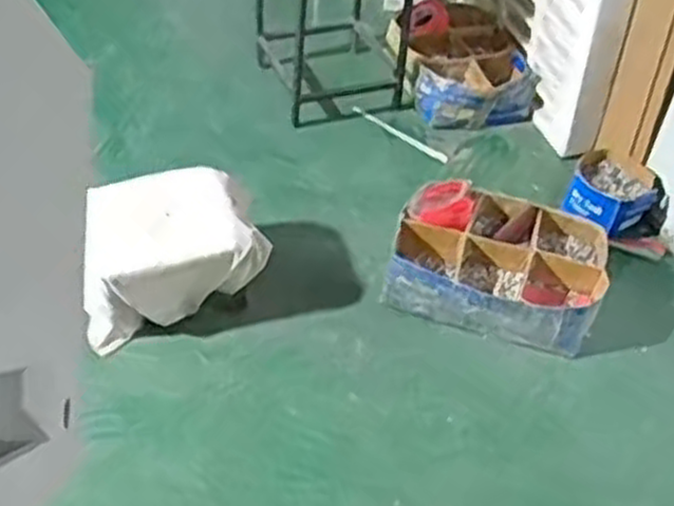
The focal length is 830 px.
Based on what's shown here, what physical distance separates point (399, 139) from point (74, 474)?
1006 mm

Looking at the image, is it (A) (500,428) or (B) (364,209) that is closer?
(A) (500,428)

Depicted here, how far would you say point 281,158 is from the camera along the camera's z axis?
176.9cm

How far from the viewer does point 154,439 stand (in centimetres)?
125.1

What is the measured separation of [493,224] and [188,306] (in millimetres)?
581

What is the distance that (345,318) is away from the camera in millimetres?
1455

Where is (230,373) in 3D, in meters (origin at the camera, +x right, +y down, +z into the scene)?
(-0.172, 0.196, 1.351)

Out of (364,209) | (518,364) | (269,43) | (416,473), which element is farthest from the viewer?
(269,43)

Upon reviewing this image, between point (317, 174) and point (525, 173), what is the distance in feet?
1.449

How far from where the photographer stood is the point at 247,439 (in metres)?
1.262

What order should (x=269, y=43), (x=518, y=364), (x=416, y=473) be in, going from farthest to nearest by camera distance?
(x=269, y=43) > (x=518, y=364) > (x=416, y=473)

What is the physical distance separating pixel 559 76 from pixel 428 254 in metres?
0.581

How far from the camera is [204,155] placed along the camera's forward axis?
1.757 m

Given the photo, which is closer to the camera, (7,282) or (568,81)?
(7,282)

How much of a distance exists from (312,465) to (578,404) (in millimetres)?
460

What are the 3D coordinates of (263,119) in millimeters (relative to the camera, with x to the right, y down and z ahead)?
(-163, -295, 1886)

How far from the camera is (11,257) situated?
124.4cm

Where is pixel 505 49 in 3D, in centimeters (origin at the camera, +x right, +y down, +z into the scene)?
(37.5, -45.2, 187.9)

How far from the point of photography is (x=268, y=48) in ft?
6.151

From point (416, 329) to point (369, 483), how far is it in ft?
1.041

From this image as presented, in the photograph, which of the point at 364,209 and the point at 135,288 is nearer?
the point at 135,288

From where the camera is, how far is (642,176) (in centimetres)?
166.8

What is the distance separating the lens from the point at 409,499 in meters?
1.208
